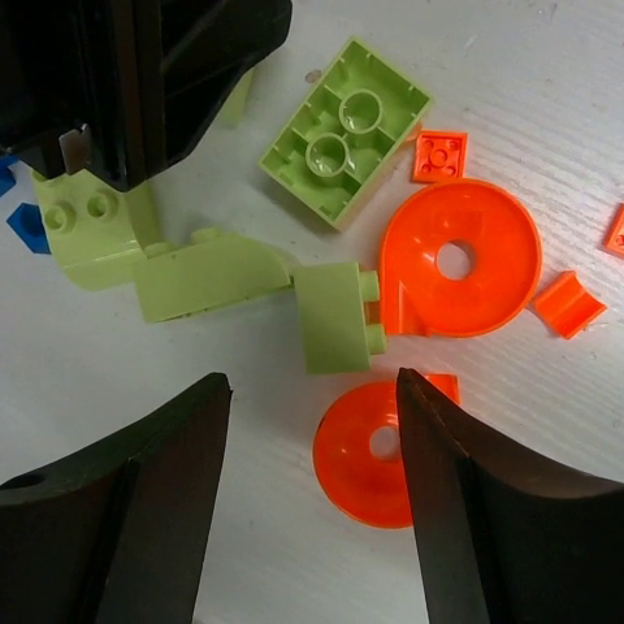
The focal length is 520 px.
Straight-line range from the fingertips to the orange disc at x=360, y=455: 38 mm.
